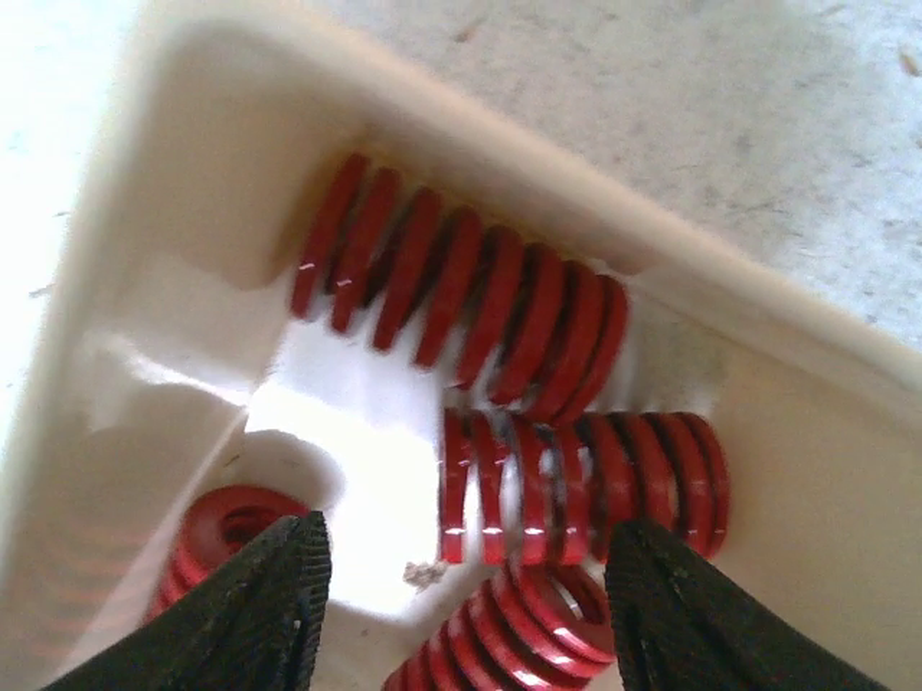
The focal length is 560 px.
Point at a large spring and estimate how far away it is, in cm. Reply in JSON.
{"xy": [600, 471], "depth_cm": 10.0}
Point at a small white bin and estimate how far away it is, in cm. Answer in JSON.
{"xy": [241, 100], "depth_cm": 10.3}
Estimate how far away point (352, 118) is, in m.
0.105
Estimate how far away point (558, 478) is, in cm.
10.1
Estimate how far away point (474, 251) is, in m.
0.089
